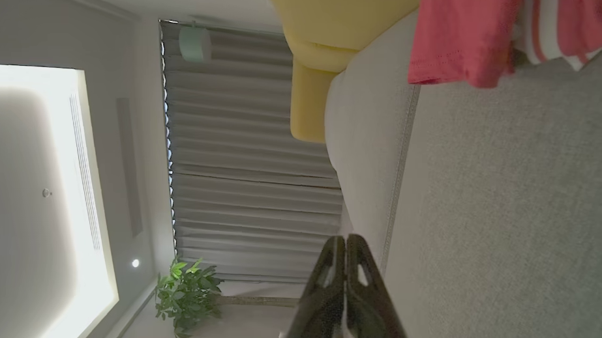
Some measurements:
Checking the spot at pixel (269, 183) against the spot at pixel (7, 317), the one with less depth is the spot at pixel (7, 317).
The straight-line distance between the spot at pixel (280, 294) and the spot at pixel (412, 272) is 384 centimetres.
The range from the camera to the spot at pixel (280, 294) is 383 centimetres.
